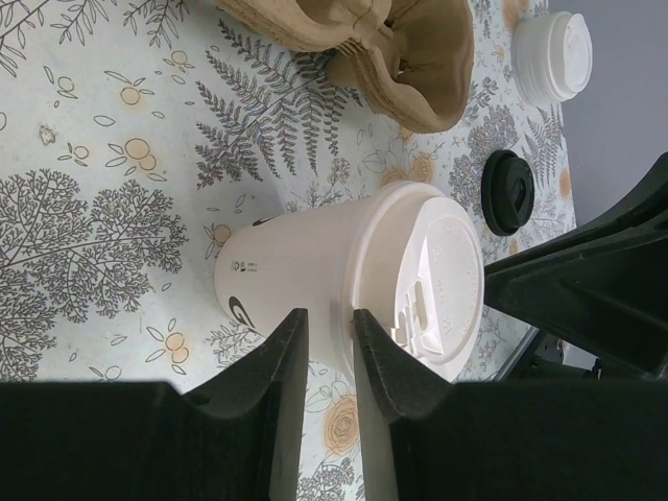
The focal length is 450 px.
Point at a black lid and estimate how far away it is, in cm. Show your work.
Pixel: (506, 182)
Edges: (507, 150), (507, 235)
Apparent span = 235 − 150 = 85 px
Actual span ≈ 8.7 cm
Distance from the camera = focal length × actual span ÷ apparent span = 450 × 8.7 ÷ 85 = 46.1 cm
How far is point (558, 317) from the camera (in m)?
0.201
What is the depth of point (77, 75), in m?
0.191
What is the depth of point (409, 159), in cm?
35.9
